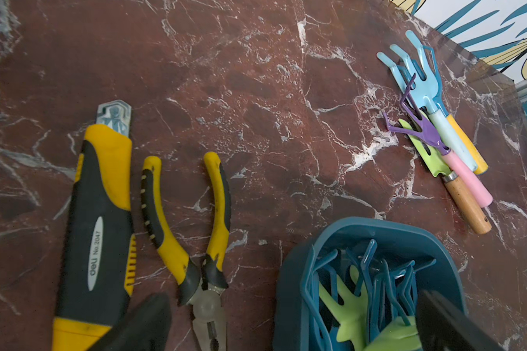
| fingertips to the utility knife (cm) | 13 |
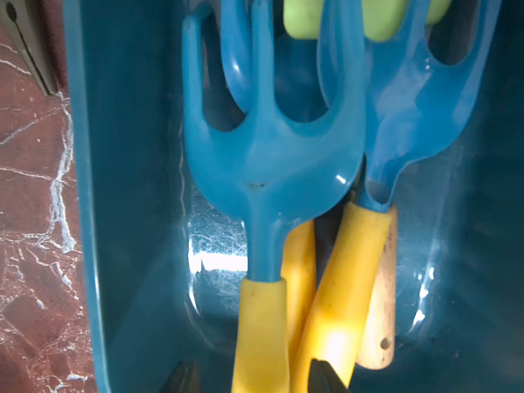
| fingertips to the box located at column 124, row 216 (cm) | 7 |
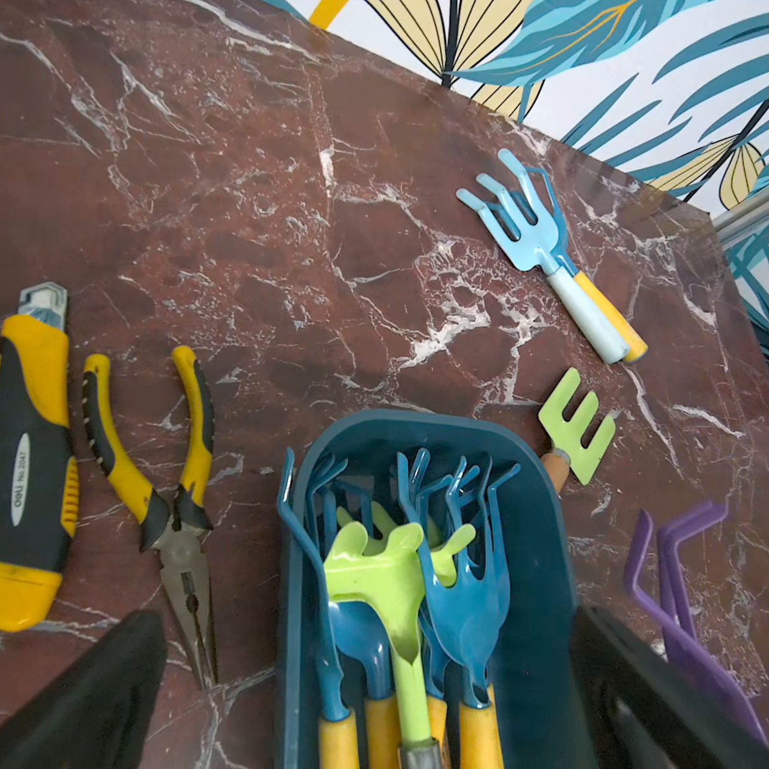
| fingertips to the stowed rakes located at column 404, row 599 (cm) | 12 |
